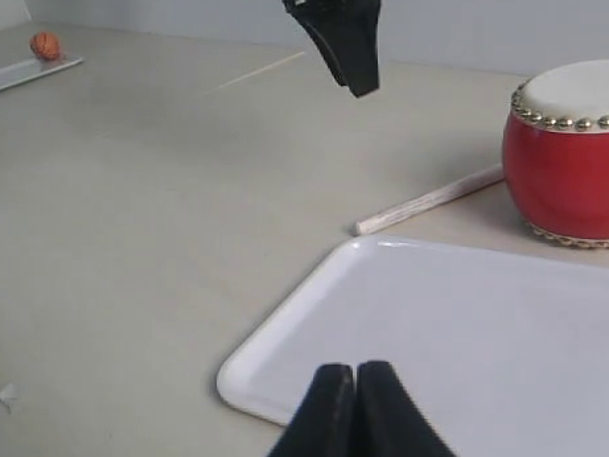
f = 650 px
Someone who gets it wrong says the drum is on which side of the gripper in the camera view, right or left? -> left
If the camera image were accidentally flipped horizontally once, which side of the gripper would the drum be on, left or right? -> left
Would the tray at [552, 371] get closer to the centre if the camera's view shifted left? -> no
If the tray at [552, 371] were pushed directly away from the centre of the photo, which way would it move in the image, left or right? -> right
